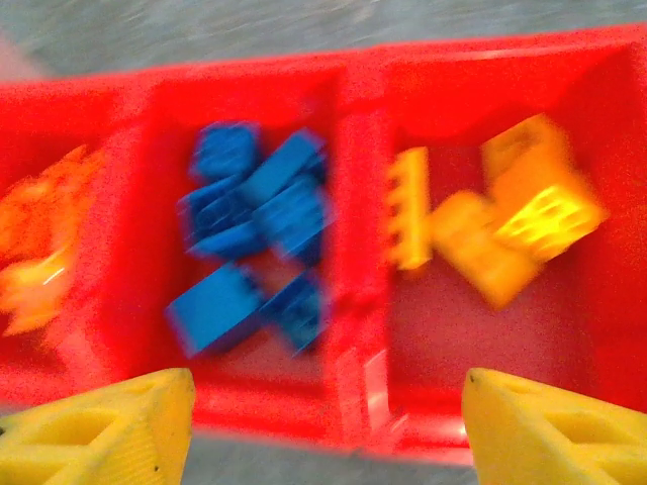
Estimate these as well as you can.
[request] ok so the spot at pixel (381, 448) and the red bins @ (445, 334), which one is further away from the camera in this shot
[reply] I'd go with the red bins @ (445, 334).
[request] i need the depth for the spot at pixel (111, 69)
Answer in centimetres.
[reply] The camera is 33 centimetres from the spot at pixel (111, 69).
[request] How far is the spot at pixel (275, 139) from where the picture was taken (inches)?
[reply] I'd estimate 9 inches.
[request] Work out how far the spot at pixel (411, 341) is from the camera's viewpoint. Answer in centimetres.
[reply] Close to 21 centimetres.
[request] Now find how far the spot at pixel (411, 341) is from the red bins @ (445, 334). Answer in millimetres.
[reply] 18 millimetres or so.
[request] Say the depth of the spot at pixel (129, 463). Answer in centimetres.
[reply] Somewhere near 6 centimetres.
